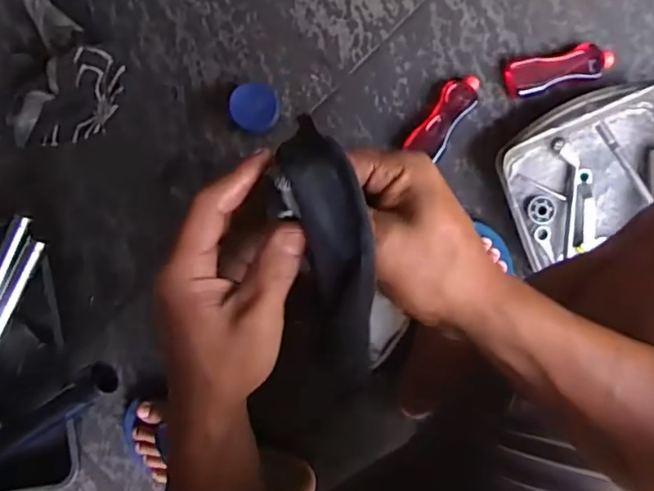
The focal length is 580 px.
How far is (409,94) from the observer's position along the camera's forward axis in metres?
0.746

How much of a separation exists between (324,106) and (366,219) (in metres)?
0.499

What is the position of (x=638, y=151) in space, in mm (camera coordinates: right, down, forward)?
(393, -118, 721)

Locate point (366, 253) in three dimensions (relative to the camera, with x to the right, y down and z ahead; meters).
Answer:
(0.020, 0.004, 0.284)

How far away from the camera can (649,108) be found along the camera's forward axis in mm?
728

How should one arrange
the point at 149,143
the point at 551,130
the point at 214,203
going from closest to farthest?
1. the point at 214,203
2. the point at 551,130
3. the point at 149,143

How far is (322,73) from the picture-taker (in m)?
0.752

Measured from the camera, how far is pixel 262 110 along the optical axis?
71.3 centimetres

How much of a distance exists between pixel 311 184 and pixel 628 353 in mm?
197

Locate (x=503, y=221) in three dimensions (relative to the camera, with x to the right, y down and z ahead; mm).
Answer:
(230, -31, 746)

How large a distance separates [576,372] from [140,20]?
2.271 ft

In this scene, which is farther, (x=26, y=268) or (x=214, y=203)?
(x=26, y=268)

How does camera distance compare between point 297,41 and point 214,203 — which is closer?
point 214,203

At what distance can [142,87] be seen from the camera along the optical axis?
76.1 centimetres

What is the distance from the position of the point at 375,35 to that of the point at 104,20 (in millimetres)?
355

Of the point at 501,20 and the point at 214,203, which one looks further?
the point at 501,20

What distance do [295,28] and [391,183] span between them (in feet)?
1.710

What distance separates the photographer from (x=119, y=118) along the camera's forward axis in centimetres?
76.8

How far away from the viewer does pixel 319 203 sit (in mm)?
287

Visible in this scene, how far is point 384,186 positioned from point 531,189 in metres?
0.499

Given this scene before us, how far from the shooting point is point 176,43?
758 millimetres

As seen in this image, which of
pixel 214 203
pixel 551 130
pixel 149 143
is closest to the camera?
pixel 214 203

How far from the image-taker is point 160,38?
0.761 m
